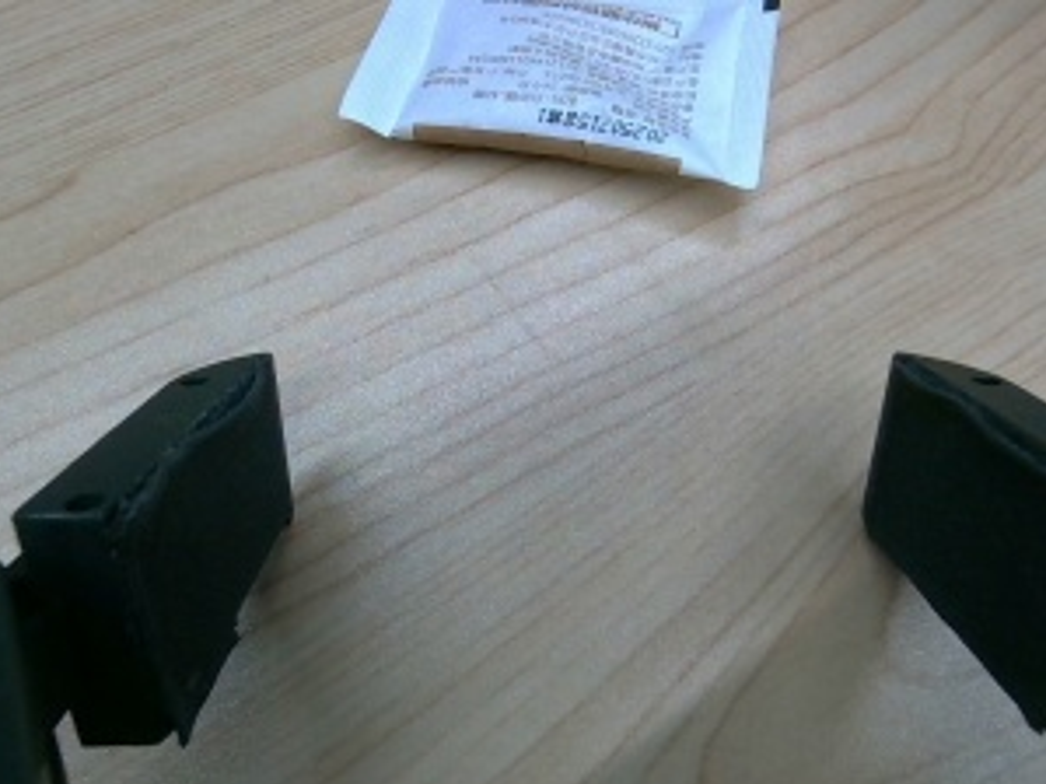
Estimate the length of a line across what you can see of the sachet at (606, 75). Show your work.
True size ≈ 7.0 cm
Edge pixels: (368, 47), (768, 95)
Size in pixels = √((768 − 368)² + (95 − 47)²) = 403 px
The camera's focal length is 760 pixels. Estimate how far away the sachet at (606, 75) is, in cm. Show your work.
Depth = focal length × true size ÷ size in pixels = 760 × 7.0 ÷ 403 = 13.2 cm
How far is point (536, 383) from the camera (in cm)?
11.1
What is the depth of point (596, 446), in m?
0.107
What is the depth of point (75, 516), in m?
0.061
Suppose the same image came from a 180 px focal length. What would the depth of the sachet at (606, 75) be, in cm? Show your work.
Depth = focal length × true size ÷ size in pixels = 180 × 7.0 ÷ 403 = 3.1 cm
